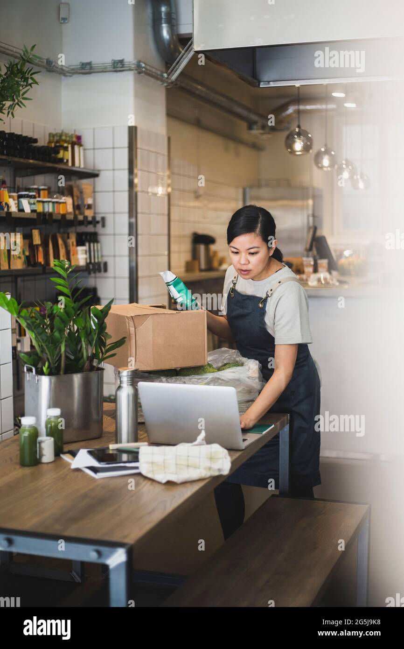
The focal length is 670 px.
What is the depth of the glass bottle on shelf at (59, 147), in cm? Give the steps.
Edge pixels: (59, 132), (60, 161)
Actual span: about 22.0 cm
Apparent span = sqrt((60 - 59)^2 + (161 - 132)^2) = 29 px
Depth = focal length * actual span / apparent span = 670 * 22.0 / 29 = 508.3 cm
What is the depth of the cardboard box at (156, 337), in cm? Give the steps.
Edge pixels: (107, 331), (207, 333)
Actual span: about 32.7 cm
Apparent span = sqrt((207 - 107)^2 + (333 - 331)^2) = 100 px
Depth = focal length * actual span / apparent span = 670 * 32.7 / 100 = 219.1 cm
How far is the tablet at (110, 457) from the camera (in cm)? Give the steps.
Edge pixels: (87, 453), (138, 453)
Actual span: about 14.0 cm
Apparent span = 138 - 87 = 51 px
Depth = focal length * actual span / apparent span = 670 * 14.0 / 51 = 183.9 cm
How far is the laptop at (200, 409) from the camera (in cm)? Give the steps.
Edge pixels: (138, 382), (250, 443)
Actual span: about 35.7 cm
Apparent span = sqrt((250 - 138)^2 + (443 - 382)^2) = 128 px
Depth = focal length * actual span / apparent span = 670 * 35.7 / 128 = 186.9 cm
